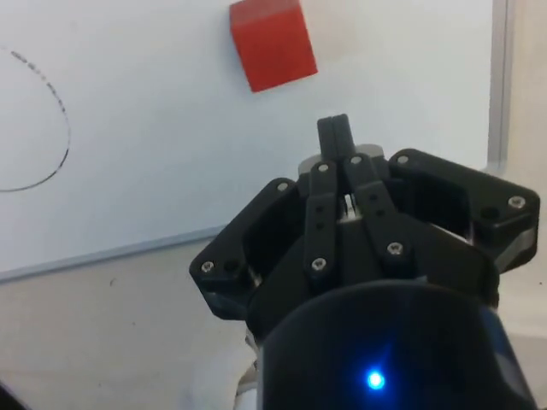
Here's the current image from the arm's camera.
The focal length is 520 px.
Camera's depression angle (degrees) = 49
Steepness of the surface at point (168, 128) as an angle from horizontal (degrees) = 1
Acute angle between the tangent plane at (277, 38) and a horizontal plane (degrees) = 0
